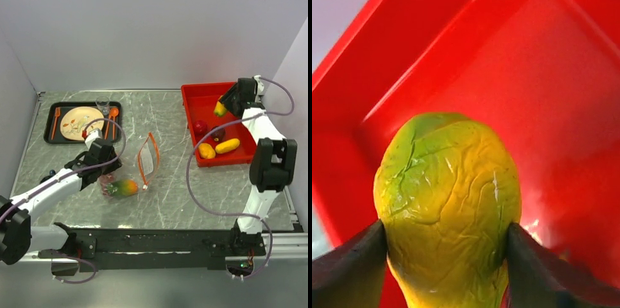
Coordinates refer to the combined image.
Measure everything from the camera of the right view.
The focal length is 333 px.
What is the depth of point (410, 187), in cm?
12.5
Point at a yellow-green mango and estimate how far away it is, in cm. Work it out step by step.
Position in the image: (447, 183)
Edges: (378, 214), (505, 239)
Apparent size = √((505 − 378)² + (239 − 214)²) = 129 px
Physical size ≈ 5.3 cm
Distance = focal length × physical size ÷ apparent size = 333 × 5.3 ÷ 129 = 13.7 cm
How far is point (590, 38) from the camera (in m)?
0.257
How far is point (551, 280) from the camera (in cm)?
8.2
